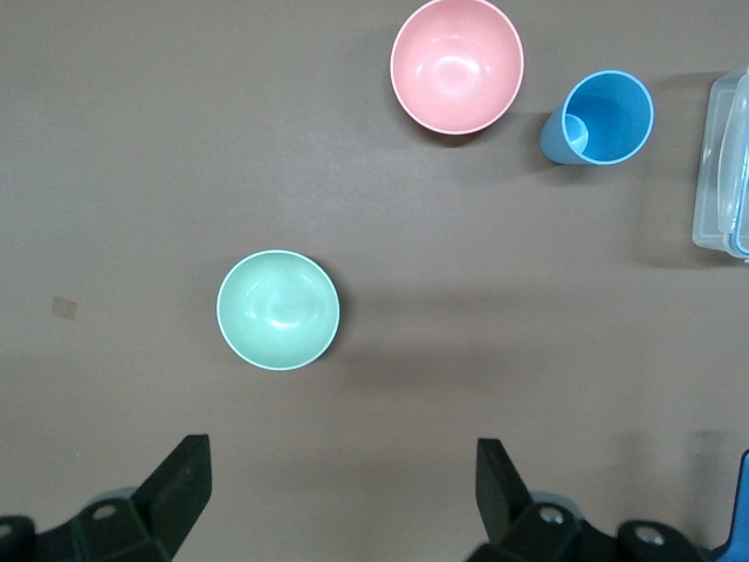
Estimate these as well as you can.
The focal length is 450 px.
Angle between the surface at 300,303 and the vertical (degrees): 87
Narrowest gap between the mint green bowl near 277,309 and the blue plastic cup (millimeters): 273
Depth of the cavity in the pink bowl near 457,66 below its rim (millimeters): 34
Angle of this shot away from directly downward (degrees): 8
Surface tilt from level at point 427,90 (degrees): 15
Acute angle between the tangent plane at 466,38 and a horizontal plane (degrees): 33
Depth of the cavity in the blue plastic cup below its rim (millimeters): 99
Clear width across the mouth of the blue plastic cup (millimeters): 74
